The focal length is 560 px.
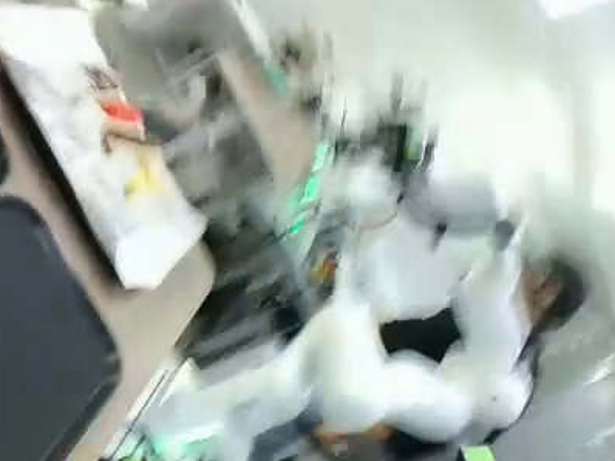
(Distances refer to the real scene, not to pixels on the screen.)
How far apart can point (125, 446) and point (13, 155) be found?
1.586 feet

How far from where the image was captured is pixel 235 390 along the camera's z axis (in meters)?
0.979

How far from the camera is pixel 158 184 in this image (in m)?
0.911

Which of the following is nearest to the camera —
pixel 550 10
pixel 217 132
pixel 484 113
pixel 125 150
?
pixel 125 150

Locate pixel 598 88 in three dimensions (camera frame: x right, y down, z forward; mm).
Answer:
(1983, -998, 3405)

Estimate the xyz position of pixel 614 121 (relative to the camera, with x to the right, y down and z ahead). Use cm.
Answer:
(208.5, -77.7, 339.1)

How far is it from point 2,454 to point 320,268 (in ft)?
8.290

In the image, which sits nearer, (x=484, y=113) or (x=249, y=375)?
(x=249, y=375)

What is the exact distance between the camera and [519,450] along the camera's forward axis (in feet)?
11.598

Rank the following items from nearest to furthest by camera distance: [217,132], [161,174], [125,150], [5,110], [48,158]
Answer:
[5,110] → [48,158] → [125,150] → [161,174] → [217,132]

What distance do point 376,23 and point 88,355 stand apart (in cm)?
391.1

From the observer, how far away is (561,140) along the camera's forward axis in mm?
4022

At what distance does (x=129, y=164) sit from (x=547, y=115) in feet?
12.769

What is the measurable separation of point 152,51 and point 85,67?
295.4 centimetres

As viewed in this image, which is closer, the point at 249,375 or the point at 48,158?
the point at 48,158

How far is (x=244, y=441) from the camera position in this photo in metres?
1.010

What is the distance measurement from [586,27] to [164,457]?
364.3cm

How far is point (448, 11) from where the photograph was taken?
153.20 inches

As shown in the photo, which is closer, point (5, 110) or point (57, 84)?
point (5, 110)

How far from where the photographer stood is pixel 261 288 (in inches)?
114.55

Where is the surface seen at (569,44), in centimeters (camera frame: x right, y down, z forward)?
(181.5, -132.5, 347.7)

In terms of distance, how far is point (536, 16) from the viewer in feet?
11.824

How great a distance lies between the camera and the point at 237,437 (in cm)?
99.3
